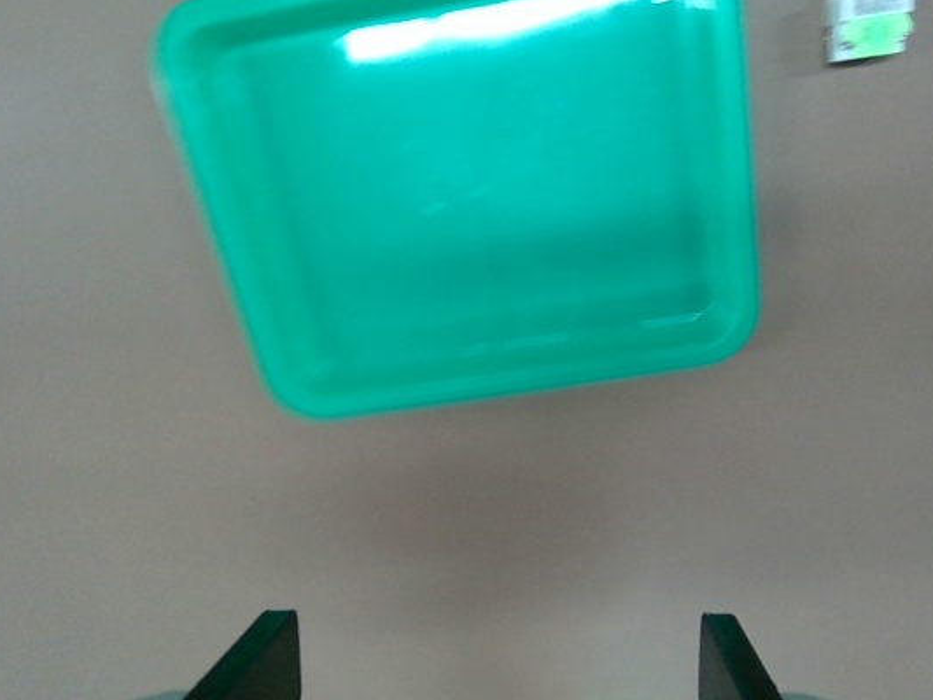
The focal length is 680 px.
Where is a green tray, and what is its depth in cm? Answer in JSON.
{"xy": [503, 382], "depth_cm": 46.1}
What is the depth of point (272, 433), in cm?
50.9
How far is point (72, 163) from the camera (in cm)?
43.7
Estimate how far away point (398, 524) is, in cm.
53.8
